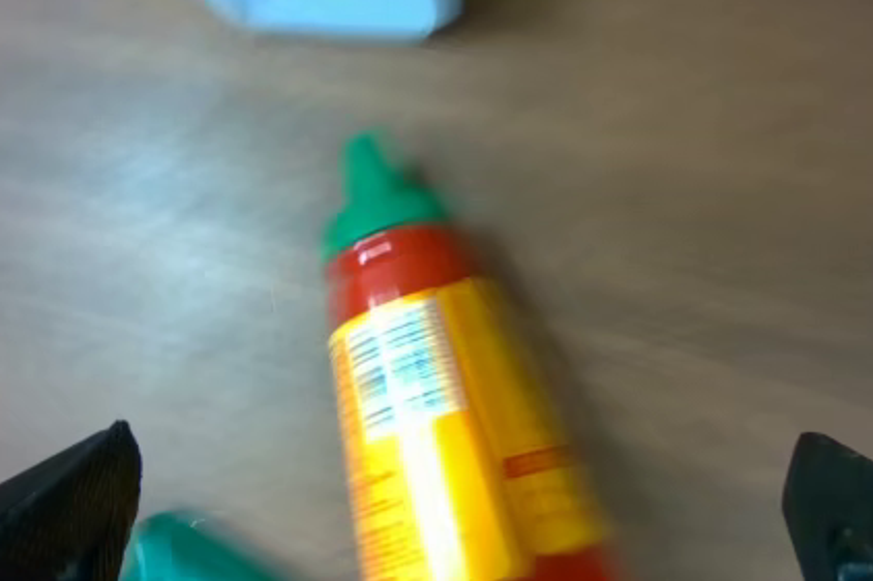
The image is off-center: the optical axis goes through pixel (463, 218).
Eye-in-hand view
<question>In millimetres, what is the displacement from the camera's optical center to the barcode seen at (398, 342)? Use the axes x right, y up, z backward.</question>
<answer>(-18, -34, -184)</answer>
<question>pos of the bottle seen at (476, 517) relative to cam, x right, y up, z backward, in millimetres</question>
<answer>(3, -75, -167)</answer>
